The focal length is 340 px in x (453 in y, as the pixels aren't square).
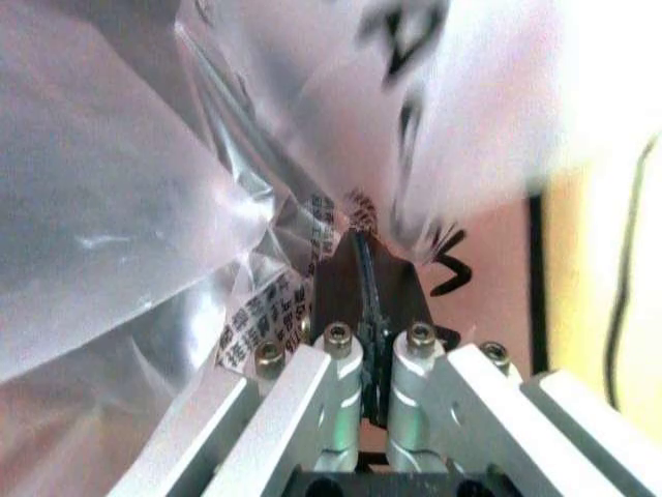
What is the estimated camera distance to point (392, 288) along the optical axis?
11.2 centimetres

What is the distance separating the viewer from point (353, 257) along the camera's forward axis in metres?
0.122

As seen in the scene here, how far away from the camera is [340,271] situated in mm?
118
